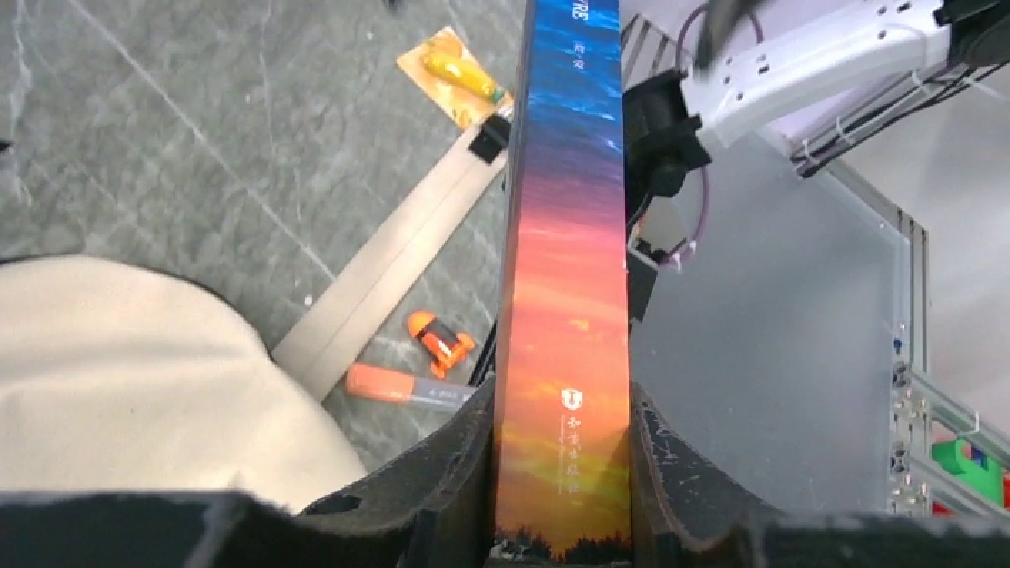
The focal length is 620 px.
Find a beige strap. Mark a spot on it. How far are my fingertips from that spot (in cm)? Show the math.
Where the fingertips would meet: pixel (572, 393), depth ≈ 14.9 cm
Beige strap: pixel (315, 353), depth ≈ 43.9 cm
Ahead = object depth - fingertip depth = 43.9 - 14.9 = 29.0 cm
Right of the fingertips ≈ -19.5 cm
Down from the fingertips ≈ 0.6 cm
Distance = √(ahead² + right² + down²) = √(29.0² + (-19.5)² + 0.6²) = 35.0 cm
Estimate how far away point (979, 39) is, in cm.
43.1
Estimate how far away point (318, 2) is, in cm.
54.1
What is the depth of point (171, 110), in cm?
44.5
